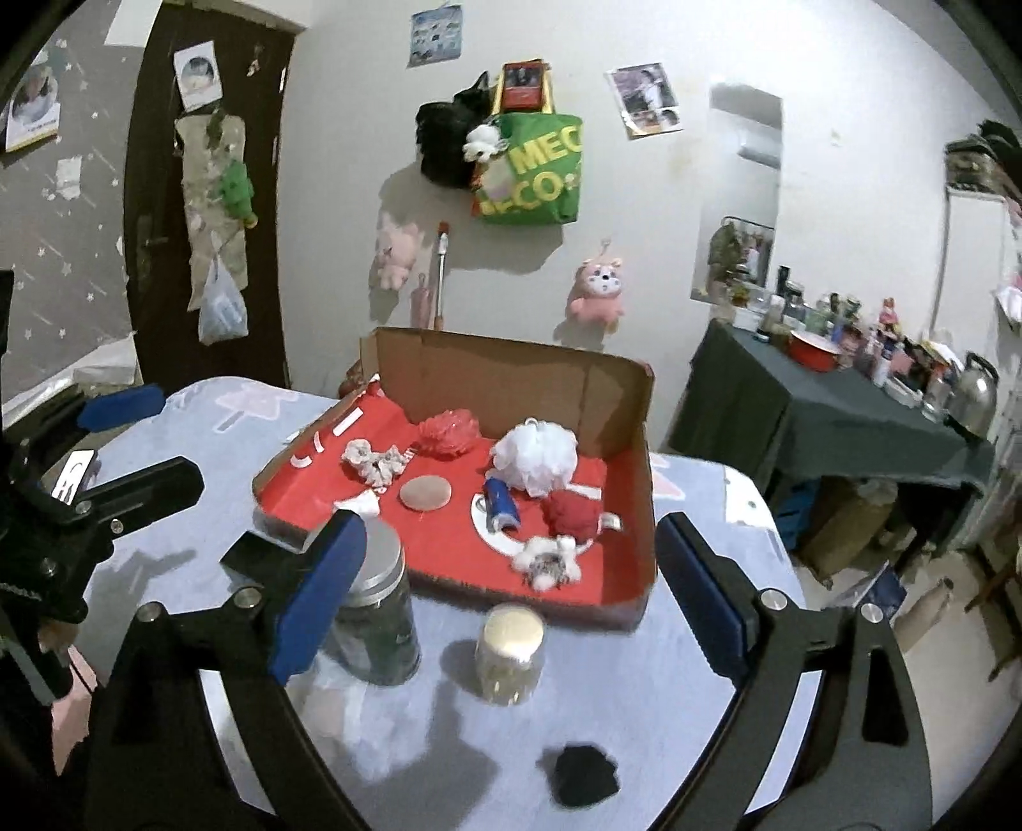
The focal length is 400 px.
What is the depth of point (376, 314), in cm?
155.6
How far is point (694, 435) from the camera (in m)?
1.284
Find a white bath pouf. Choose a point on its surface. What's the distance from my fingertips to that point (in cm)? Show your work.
Where the fingertips would meet: pixel (511, 517), depth ≈ 12.9 cm
White bath pouf: pixel (535, 458), depth ≈ 41.2 cm
Ahead = object depth - fingertip depth = 41.2 - 12.9 = 28.3 cm
Right of the fingertips ≈ 2.8 cm
Down from the fingertips ≈ 1.5 cm
Total distance = sqrt(ahead^2 + right^2 + down^2) = sqrt(28.3^2 + 2.8^2 + 1.5^2) = 28.5 cm
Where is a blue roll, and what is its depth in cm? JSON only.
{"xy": [500, 505], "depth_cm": 37.8}
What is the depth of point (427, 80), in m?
1.081
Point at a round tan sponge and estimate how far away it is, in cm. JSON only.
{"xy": [425, 493], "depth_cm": 40.4}
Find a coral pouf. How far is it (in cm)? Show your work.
Position in the image: (449, 433)
Opposite edges: (416, 449), (477, 422)
Size in the image = sqrt((477 - 416)^2 + (449 - 422)^2) = 67 px
Physical size ≈ 8.3 cm
Distance from the camera = focal length * physical size / size in the image = 400 * 8.3 / 67 = 49.6 cm
